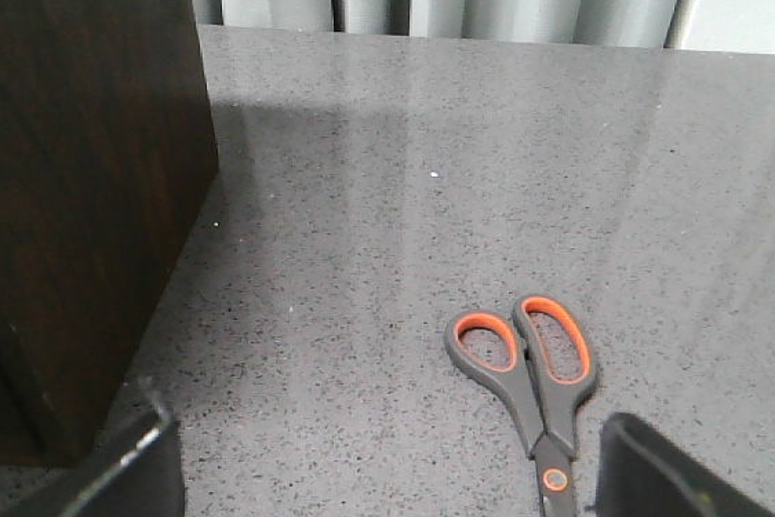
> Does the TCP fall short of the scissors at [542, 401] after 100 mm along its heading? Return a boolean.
True
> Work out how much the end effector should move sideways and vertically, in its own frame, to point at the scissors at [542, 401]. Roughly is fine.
0.07 m to the right, 0.11 m down.
